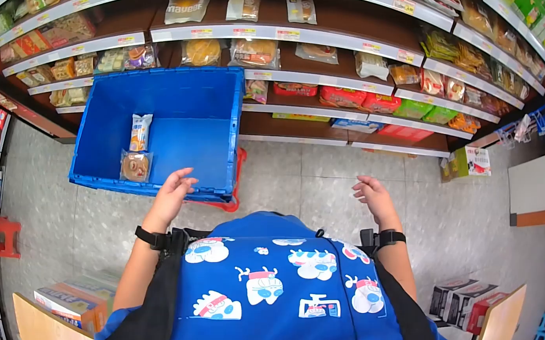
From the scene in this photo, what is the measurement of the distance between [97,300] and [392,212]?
48.10 inches

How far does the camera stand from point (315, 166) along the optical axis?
1.470 metres

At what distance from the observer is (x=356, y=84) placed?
84.1cm

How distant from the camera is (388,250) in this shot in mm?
455

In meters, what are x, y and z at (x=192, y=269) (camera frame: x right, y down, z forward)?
(-0.092, 0.118, 0.256)

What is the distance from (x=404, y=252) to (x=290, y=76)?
0.681 m

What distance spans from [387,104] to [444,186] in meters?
0.983

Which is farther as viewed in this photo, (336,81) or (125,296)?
(336,81)

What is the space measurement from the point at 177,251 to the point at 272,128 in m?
1.130

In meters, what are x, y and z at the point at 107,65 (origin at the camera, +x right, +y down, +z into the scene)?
(-0.630, -0.415, 0.713)

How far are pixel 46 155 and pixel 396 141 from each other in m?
2.656

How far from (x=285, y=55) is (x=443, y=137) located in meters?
1.280

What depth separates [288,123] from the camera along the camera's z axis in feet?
4.504

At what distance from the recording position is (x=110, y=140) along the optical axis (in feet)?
2.909

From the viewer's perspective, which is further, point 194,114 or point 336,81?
point 194,114

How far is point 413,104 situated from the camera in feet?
3.228

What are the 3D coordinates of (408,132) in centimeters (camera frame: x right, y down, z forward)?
(83.0, -22.0, 128.1)

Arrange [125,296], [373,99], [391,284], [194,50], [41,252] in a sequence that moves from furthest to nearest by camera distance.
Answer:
[41,252] > [373,99] > [194,50] > [125,296] > [391,284]

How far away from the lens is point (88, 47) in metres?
0.547

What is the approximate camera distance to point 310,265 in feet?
0.907

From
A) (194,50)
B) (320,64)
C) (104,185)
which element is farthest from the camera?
(320,64)

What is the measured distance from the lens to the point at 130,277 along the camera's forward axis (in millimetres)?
375

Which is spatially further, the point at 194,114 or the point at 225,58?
the point at 194,114
